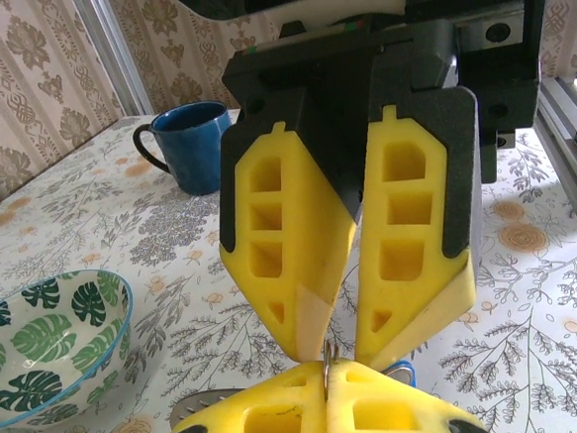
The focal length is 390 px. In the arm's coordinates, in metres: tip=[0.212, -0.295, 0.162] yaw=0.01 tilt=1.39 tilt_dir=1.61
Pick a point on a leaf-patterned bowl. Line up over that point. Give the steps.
Leaf-patterned bowl: at (64, 326)
Where the gripper would land: below the image
Offset right in the image ≈ -0.223 m
Offset up in the image ≈ 0.142 m
Image right, in the arm's axes = (cos(yaw), sin(yaw)) = (cos(0.01), sin(0.01)) = (1.000, 0.010)
Image up, in the arm's axes = (-sin(yaw), cos(yaw)) = (-0.010, 1.000)
Move = offset right * image right + offset up * image up = -0.223 * (1.000, 0.010) + 0.142 * (-0.010, 1.000) = (-0.224, 0.140) m
Target = tip + move = (0.212, -0.295) + (-0.224, 0.140) = (-0.012, -0.155) m
Distance to move = sqrt((-0.224)^2 + 0.140^2) = 0.264 m
Lined up already (within 0.02 m)? 0.264 >= 0.02, so no
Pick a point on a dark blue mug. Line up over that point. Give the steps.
Dark blue mug: at (188, 131)
Where the gripper would land: below the image
Offset right in the image ≈ -0.152 m
Offset up in the image ≈ 0.341 m
Image right, in the arm's axes = (cos(yaw), sin(yaw)) = (cos(0.01), sin(0.01)) = (1.000, 0.010)
Image up, in the arm's axes = (-sin(yaw), cos(yaw)) = (-0.010, 1.000)
Move = offset right * image right + offset up * image up = -0.152 * (1.000, 0.010) + 0.341 * (-0.010, 1.000) = (-0.155, 0.339) m
Target = tip + move = (0.212, -0.295) + (-0.155, 0.339) = (0.057, 0.044) m
Distance to move = sqrt((-0.155)^2 + 0.339^2) = 0.373 m
Lined up already (within 0.02 m)? 0.373 >= 0.02, so no
